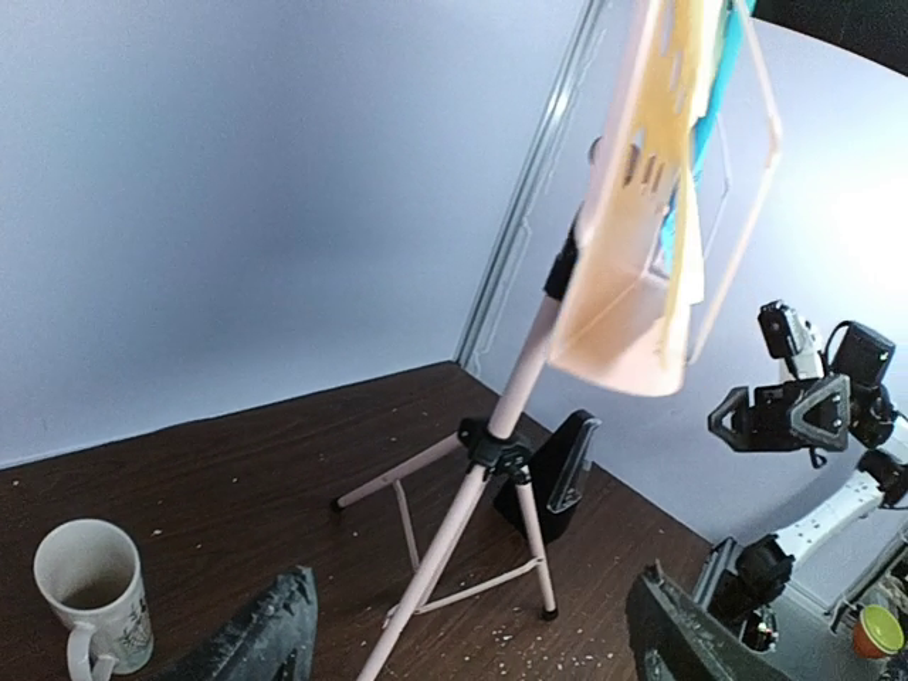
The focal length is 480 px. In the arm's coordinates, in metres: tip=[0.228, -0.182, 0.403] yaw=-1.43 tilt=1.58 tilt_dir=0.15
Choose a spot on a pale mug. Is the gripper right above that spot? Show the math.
Pale mug: pixel (87, 561)
Going straight down, the gripper lands: below the picture
Error right in the picture ≈ -0.257 m
Error up in the picture ≈ 0.127 m
Picture right, in the arm's axes = (cos(yaw), sin(yaw)) = (cos(-1.43), sin(-1.43)) = (0.140, -0.990)
Picture up, in the arm's axes = (-sin(yaw), cos(yaw)) = (0.990, 0.140)
Move = error right × picture right + error up × picture up = -0.257 × (0.140, -0.990) + 0.127 × (0.990, 0.140) = (0.090, 0.272) m
Goal = tip + move = (0.228, -0.182) + (0.090, 0.272) = (0.318, 0.090) m
Distance to move = √(0.090² + 0.272²) = 0.287 m
Lined up (within 0.02 m)? 0.287 ≥ 0.02, so no
